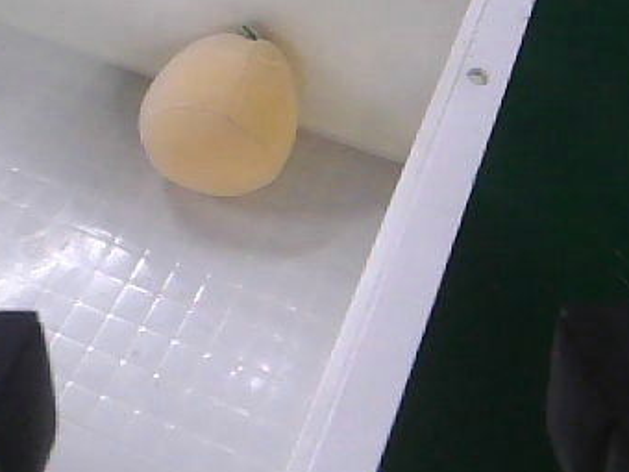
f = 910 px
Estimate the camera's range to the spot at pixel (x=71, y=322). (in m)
0.432 metres.

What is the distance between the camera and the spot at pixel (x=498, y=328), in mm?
448 millimetres.

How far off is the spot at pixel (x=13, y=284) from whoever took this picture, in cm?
43.8 centimetres.

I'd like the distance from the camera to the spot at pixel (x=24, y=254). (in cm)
44.7 centimetres.

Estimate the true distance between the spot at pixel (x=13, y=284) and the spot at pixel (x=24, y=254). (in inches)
0.7 inches.

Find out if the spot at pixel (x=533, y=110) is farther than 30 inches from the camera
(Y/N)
N.

